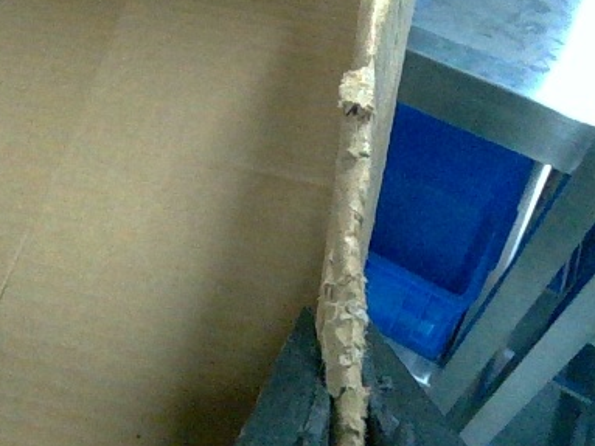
the spot at 78,11 vs the spot at 594,159, which is further away
Reply in plain English.
=> Seen from the camera, of the spot at 78,11 and the spot at 594,159 the further one is the spot at 594,159.
Distance, the spot at 125,90 to the spot at 59,406? Reply in plain English.
=> The 3D distance between the spot at 125,90 and the spot at 59,406 comes to 0.157 meters.
nearer the camera? the spot at 59,406 or the spot at 354,167
Reply in plain English.
=> Of the spot at 59,406 and the spot at 354,167, the one in front from the camera's view is the spot at 354,167.
